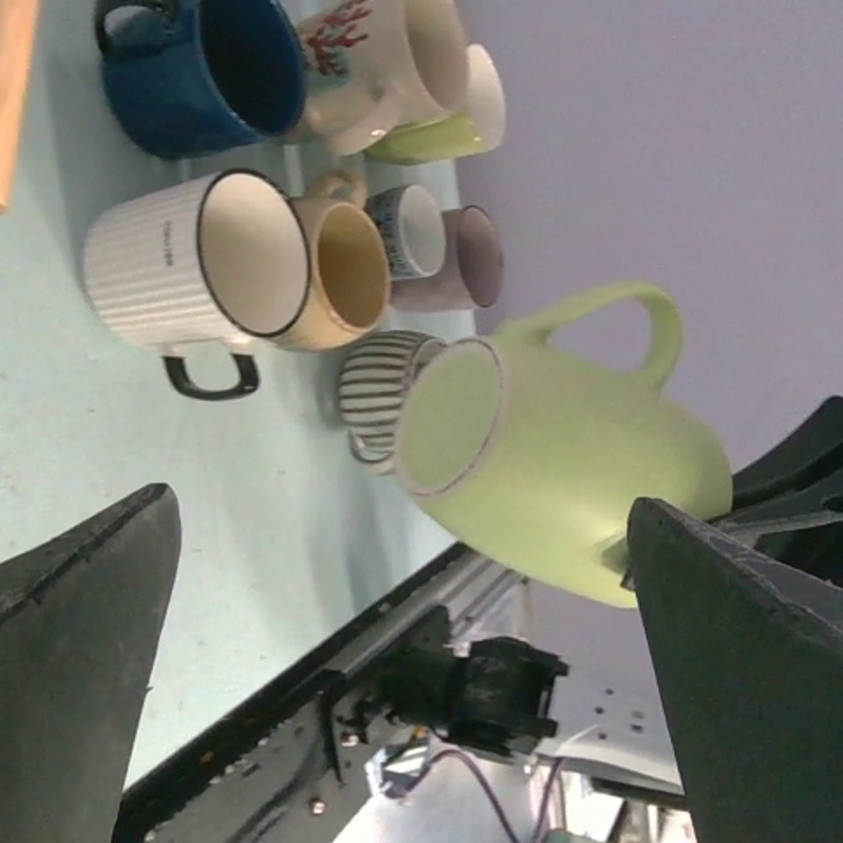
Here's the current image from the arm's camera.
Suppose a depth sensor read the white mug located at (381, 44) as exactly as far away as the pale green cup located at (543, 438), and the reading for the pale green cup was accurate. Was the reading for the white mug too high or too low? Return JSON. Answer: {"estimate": "too low"}
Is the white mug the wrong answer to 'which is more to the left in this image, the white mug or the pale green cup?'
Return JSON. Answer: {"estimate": "no"}
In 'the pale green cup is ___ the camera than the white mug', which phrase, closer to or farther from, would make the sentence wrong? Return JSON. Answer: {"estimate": "farther from"}
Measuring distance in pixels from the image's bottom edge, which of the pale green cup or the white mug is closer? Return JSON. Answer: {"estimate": "the pale green cup"}
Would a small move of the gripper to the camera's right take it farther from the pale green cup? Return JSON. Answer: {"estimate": "no"}
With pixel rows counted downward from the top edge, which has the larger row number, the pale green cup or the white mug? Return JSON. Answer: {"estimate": "the pale green cup"}
